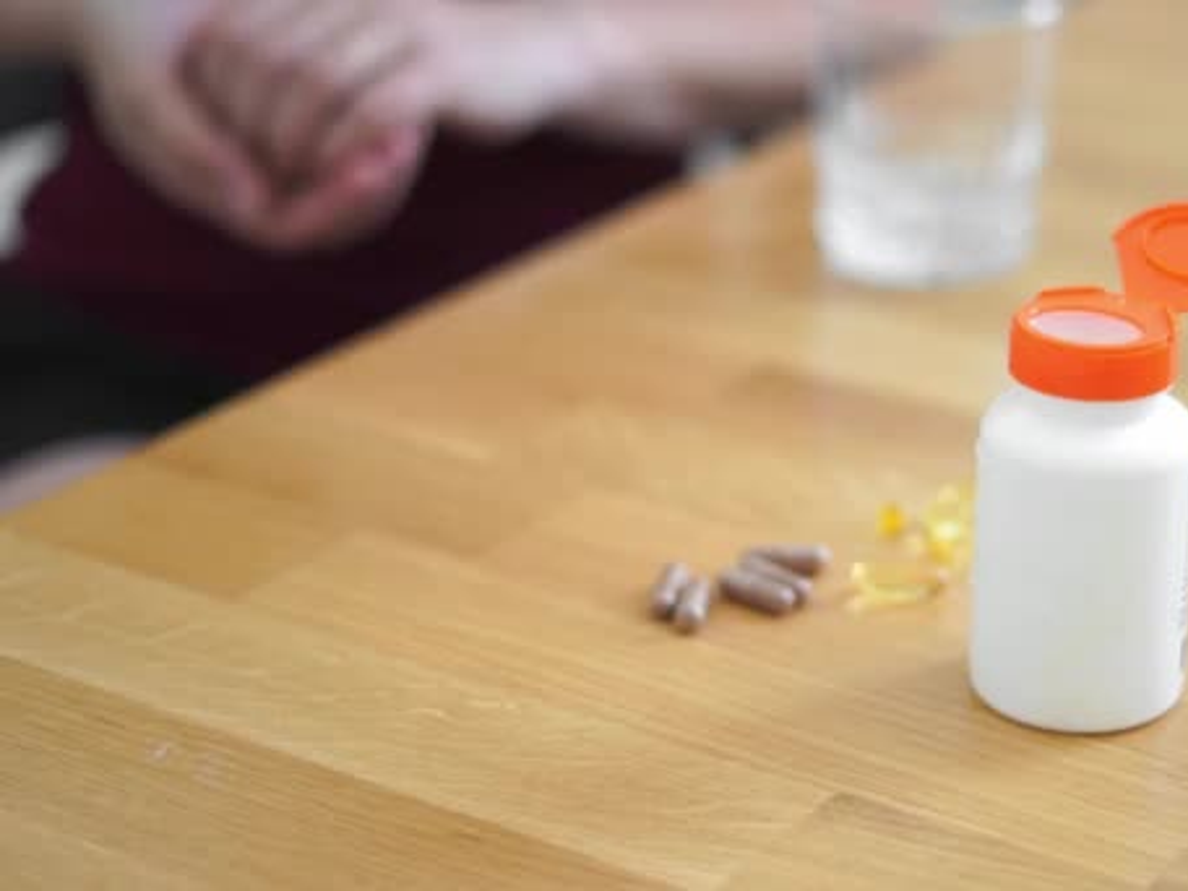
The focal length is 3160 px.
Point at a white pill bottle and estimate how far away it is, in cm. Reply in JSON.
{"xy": [1100, 485], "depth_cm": 70.7}
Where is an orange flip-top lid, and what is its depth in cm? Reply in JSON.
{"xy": [1142, 311], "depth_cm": 72.2}
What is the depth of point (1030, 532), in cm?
71.6
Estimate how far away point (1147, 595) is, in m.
0.723
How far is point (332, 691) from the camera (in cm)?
75.0
